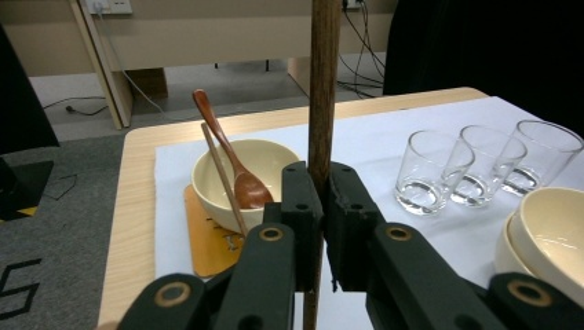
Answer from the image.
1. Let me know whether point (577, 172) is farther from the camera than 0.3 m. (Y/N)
Y
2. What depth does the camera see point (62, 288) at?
0.944 m
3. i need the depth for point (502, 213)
0.385 m
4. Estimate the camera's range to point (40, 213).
1.173 m
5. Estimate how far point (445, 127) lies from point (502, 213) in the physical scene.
0.212 m
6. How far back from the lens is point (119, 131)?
1.647 m
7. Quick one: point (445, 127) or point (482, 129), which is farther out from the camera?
point (445, 127)
